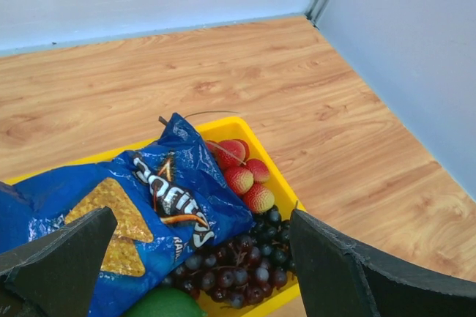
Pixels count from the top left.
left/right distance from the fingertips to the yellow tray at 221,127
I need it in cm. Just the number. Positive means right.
3.0
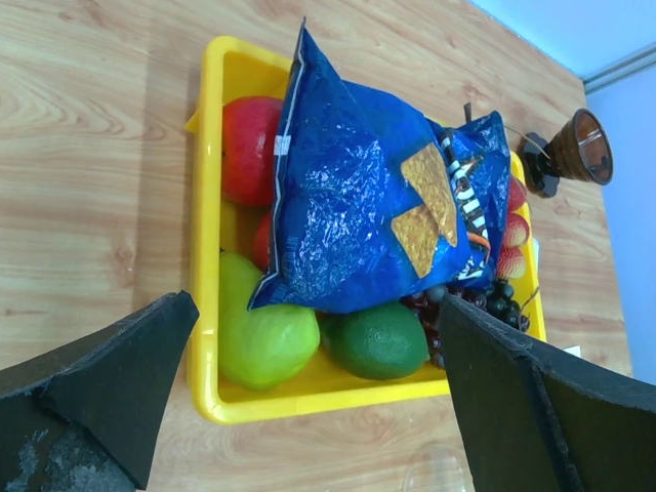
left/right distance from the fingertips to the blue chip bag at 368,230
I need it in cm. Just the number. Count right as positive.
3.3
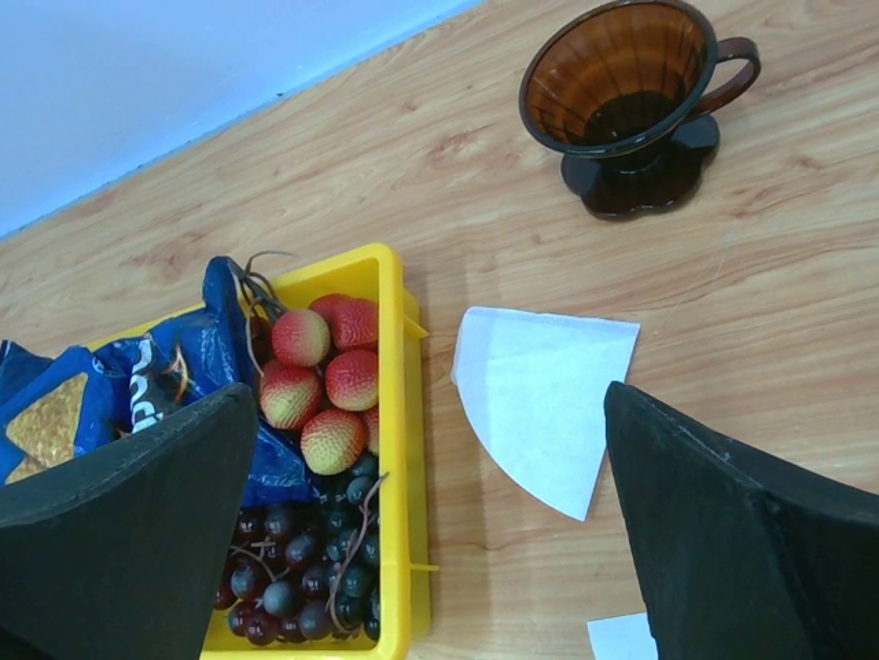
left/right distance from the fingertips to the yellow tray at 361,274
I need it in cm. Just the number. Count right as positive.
-4.1
